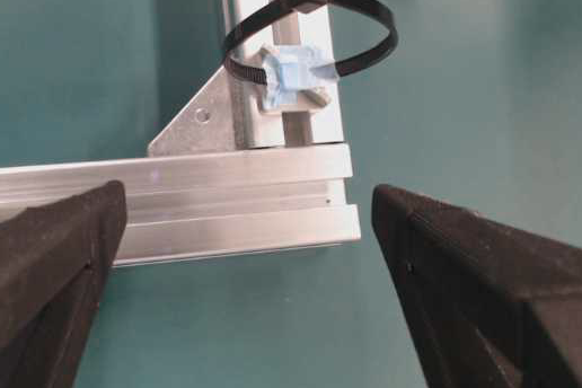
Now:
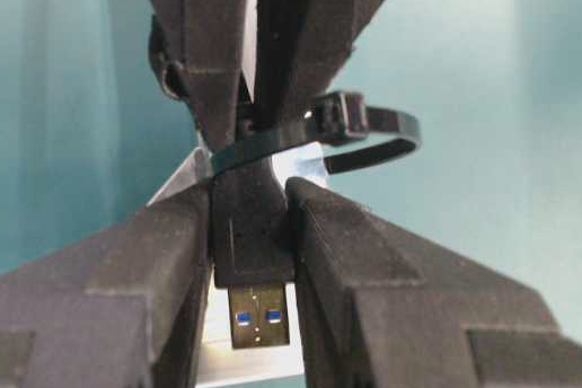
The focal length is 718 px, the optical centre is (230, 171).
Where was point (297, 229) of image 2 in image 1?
moved
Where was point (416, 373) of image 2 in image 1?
on the gripper
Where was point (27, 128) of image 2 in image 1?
[86, 48]
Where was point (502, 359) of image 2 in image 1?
on the gripper
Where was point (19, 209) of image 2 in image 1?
[79, 115]
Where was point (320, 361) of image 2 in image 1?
on the gripper
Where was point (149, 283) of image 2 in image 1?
on the gripper
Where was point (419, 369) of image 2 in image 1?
on the gripper
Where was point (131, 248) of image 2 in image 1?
on the gripper
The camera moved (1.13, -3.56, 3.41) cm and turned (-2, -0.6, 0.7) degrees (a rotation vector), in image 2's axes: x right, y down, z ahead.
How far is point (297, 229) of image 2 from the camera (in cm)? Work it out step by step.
Same point in image 1: it moved, so can't triangulate
Estimated depth ≈ 12.9 cm
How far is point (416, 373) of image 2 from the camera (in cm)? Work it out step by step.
Same point in image 1: it moves with the camera, so can't triangulate
Estimated depth ≈ 7.2 cm
